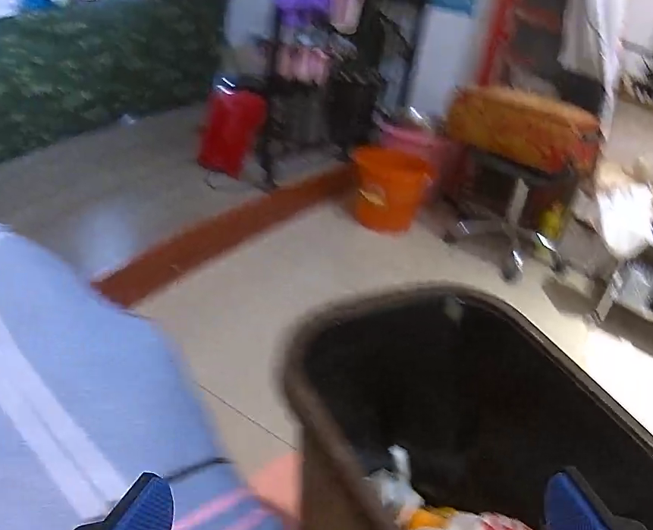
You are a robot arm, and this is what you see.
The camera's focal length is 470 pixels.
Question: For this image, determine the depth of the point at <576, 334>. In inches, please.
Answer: 54 in.

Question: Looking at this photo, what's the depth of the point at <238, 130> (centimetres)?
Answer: 168 cm.

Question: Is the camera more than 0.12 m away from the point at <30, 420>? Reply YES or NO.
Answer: YES.

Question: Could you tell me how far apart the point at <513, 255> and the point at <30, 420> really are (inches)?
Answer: 66 in.

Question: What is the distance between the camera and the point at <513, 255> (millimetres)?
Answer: 1624 mm.

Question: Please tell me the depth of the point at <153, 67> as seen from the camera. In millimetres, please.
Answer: 2378 mm.

